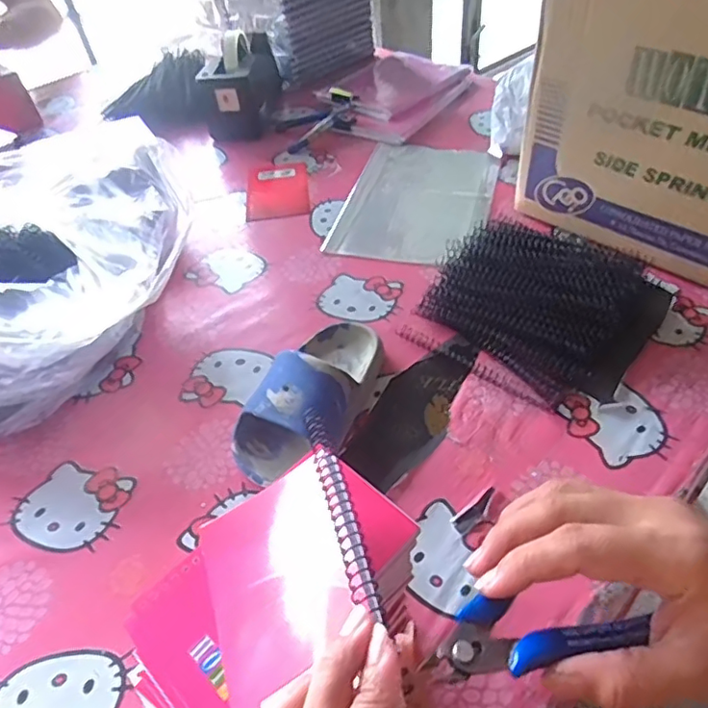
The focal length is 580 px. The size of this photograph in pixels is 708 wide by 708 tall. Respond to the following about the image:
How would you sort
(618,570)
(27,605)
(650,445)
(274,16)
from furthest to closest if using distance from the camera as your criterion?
(274,16)
(650,445)
(27,605)
(618,570)

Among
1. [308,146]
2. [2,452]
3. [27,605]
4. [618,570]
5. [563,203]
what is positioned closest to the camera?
[618,570]

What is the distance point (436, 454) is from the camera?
0.462 metres

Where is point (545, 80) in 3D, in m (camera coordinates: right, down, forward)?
(0.192, -0.273, 0.573)

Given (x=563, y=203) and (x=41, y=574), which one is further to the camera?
(x=563, y=203)

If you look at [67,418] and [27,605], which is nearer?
[27,605]

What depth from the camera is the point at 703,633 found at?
0.685ft

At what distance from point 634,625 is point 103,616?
1.090 ft

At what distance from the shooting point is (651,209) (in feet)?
1.838

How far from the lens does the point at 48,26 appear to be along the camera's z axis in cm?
115.6

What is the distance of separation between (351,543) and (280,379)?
8.63 inches

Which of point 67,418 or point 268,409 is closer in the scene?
point 268,409

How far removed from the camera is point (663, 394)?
47.7 centimetres

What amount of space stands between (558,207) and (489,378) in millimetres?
251

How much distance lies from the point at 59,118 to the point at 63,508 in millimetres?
810

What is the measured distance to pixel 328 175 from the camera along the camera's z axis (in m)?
0.785

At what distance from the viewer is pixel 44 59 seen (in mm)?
1164

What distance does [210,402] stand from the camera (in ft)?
1.708

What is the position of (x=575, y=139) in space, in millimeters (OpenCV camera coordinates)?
(226, -218, 583)

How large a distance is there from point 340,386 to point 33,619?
0.864 feet

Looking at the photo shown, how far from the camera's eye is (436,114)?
869 mm

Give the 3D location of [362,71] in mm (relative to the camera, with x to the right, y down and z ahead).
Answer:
(16, -546, 1122)

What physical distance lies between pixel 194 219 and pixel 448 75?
1.706ft
